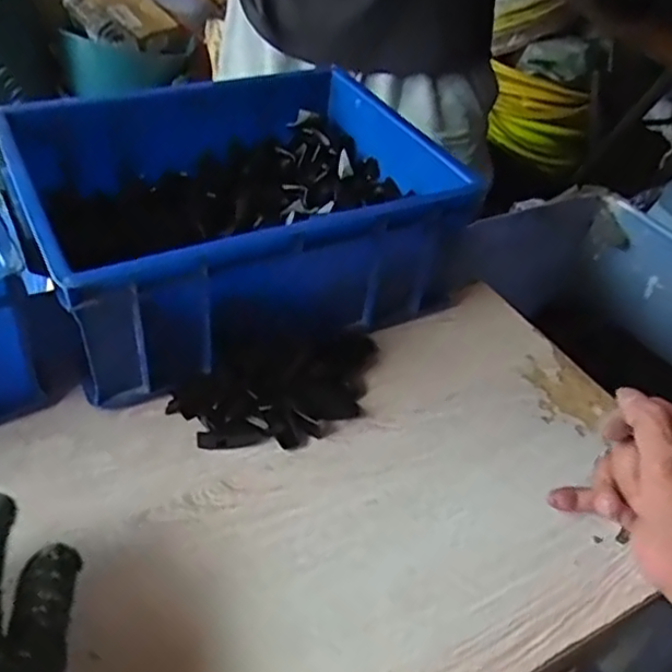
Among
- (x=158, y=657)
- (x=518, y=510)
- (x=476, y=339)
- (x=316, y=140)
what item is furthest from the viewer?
(x=316, y=140)

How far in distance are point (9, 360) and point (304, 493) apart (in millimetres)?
223

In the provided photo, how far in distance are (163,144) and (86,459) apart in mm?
321

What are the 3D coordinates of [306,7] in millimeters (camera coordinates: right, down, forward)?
(-38, -421, 898)

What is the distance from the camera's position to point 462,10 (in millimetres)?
874

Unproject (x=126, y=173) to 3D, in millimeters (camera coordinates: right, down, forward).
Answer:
(-192, -149, 639)

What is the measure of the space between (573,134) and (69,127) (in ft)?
5.21

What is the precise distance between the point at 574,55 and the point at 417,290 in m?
1.40

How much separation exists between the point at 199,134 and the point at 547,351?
38.7 centimetres

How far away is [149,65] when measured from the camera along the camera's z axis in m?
1.43

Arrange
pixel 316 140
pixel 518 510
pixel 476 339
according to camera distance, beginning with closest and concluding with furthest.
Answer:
pixel 518 510
pixel 476 339
pixel 316 140

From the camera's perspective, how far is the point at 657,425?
16.56 inches

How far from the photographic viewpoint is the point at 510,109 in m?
1.88

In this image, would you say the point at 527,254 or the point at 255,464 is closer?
the point at 255,464

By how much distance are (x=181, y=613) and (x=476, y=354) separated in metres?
0.32

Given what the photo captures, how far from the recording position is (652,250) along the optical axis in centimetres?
88.3

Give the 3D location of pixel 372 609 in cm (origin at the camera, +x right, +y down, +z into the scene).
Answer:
(2.2, 16.8, 42.7)

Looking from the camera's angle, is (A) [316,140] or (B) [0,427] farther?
(A) [316,140]

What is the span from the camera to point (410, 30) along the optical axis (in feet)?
2.94

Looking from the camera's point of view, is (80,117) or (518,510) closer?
(518,510)

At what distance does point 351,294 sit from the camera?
0.57 meters

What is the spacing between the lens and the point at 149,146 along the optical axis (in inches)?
25.78

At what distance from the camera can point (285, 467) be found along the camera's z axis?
0.50 meters
